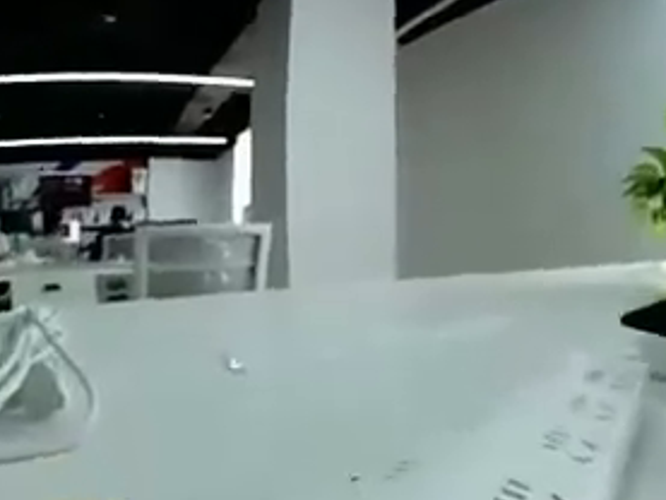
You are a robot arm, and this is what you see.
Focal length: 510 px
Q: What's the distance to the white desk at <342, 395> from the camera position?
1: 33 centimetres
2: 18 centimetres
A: 1
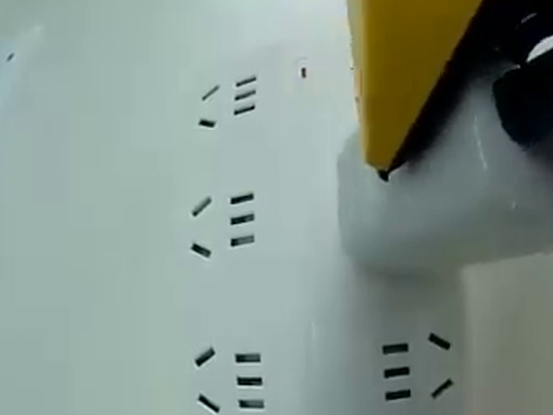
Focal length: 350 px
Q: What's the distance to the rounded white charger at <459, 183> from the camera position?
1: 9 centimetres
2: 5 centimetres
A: 2
